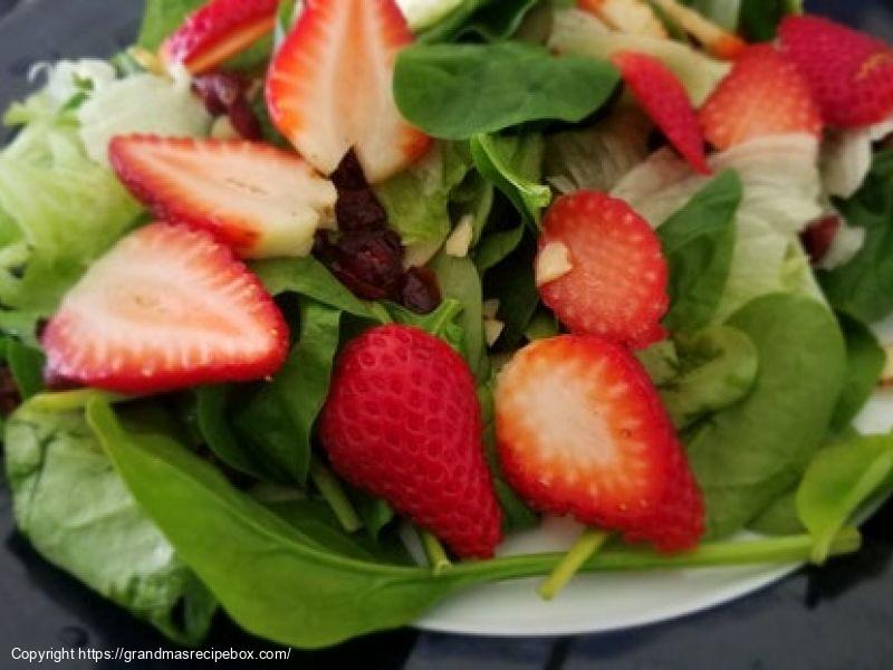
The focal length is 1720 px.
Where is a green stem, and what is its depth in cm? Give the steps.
Location: (664, 562)
Opposite edges: (453, 572), (858, 545)
Size in pixels = sqrt((858 - 453)^2 + (572 - 545)^2) = 406 px
Physical size: about 5.9 cm
Distance = focal length * physical size / size in pixels = 1720 * 5.9 / 406 = 25.0 cm
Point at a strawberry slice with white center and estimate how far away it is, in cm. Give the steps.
Location: (165, 317)
Opposite edges: (47, 326), (277, 308)
Size in pixels = sqrt((277 - 47)^2 + (326 - 308)^2) = 231 px
Physical size: about 3.4 cm
Distance = focal length * physical size / size in pixels = 1720 * 3.4 / 231 = 25.3 cm
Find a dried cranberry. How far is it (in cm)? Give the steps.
Location: (367, 262)
Opposite edges: (327, 247), (402, 276)
Size in pixels = sqrt((402 - 327)^2 + (276 - 247)^2) = 80 px
Physical size: about 1.3 cm
Distance = focal length * physical size / size in pixels = 1720 * 1.3 / 80 = 27.9 cm
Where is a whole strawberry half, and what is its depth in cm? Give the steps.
Location: (414, 434)
Opposite edges: (361, 336), (481, 557)
Size in pixels = sqrt((481 - 361)^2 + (557 - 336)^2) = 251 px
Physical size: about 3.6 cm
Distance = focal length * physical size / size in pixels = 1720 * 3.6 / 251 = 24.7 cm
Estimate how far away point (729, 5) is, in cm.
32.1
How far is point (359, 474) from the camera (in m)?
0.252
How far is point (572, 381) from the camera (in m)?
0.251
